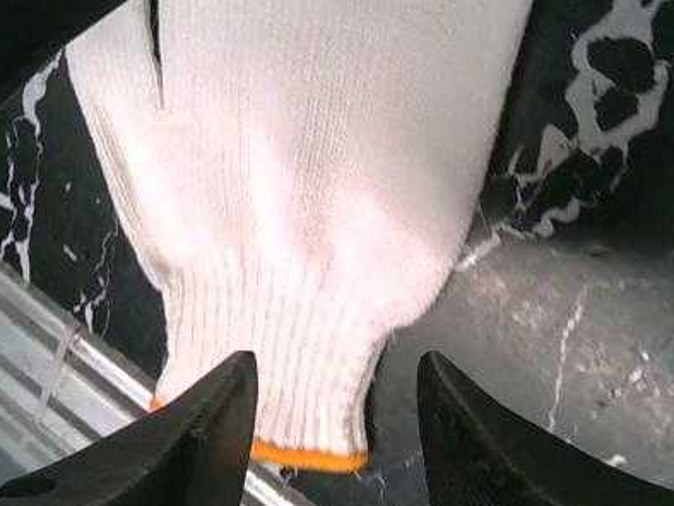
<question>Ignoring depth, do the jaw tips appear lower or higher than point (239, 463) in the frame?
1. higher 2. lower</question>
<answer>1. higher</answer>
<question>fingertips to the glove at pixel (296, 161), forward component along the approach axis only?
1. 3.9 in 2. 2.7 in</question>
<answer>2. 2.7 in</answer>
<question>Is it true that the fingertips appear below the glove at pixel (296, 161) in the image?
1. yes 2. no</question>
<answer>1. yes</answer>
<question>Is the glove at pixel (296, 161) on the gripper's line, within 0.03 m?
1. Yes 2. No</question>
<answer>1. Yes</answer>
